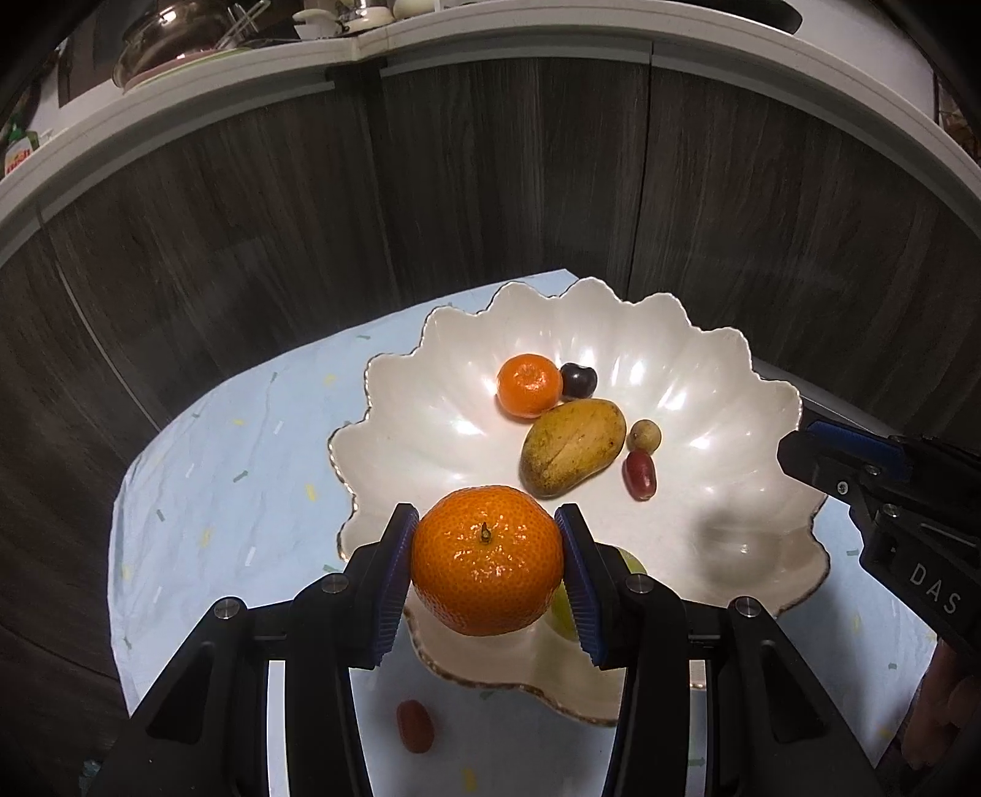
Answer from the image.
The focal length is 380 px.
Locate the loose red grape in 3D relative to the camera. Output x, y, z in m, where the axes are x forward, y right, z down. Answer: 0.136, -0.034, 0.151
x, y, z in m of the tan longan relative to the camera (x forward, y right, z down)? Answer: 0.227, 0.102, 0.013
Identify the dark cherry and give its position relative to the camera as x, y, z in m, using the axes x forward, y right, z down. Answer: 0.261, 0.065, -0.027
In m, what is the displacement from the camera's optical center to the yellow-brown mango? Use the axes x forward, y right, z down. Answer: 0.211, 0.050, 0.017
